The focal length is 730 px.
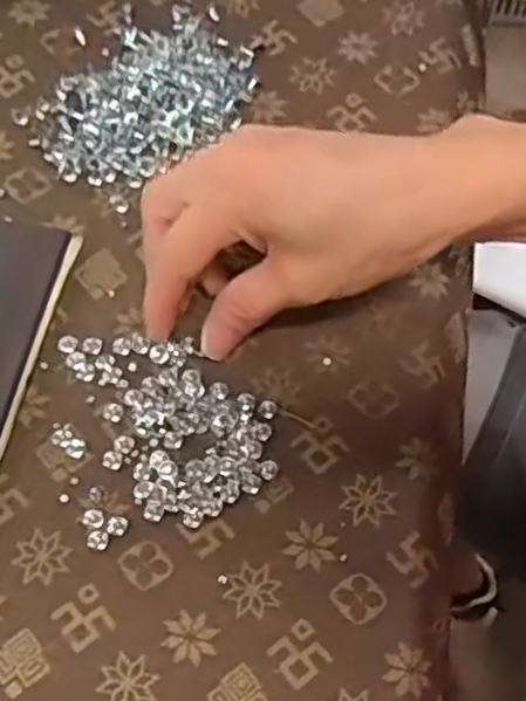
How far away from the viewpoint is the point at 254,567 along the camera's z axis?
312mm

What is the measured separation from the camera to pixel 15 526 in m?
0.33

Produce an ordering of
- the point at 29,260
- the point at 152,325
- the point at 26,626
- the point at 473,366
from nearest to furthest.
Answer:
the point at 26,626 → the point at 152,325 → the point at 29,260 → the point at 473,366

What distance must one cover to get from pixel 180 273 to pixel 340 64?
18.0cm

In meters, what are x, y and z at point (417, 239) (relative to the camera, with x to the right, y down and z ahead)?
(0.064, -0.043, 0.305)

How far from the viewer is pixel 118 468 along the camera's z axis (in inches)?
13.33

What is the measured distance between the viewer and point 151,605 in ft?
1.02

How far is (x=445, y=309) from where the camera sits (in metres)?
0.37

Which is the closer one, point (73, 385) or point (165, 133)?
point (73, 385)

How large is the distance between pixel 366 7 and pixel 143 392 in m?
0.26

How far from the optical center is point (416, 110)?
41.5cm

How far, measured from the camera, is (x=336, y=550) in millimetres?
311

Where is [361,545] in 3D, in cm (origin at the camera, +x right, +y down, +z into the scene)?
(4.4, 8.7, 31.1)

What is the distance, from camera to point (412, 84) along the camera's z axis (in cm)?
42.2

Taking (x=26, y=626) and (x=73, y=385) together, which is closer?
(x=26, y=626)

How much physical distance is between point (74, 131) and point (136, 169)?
4.1cm

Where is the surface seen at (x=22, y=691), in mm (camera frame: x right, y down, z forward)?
(-99, 143, 298)

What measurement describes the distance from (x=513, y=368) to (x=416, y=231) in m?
0.20

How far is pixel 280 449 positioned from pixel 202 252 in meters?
0.09

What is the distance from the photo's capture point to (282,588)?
12.07 inches

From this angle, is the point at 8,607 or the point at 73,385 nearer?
the point at 8,607

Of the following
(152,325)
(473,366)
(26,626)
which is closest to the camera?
(26,626)

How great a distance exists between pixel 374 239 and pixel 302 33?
19.6 centimetres
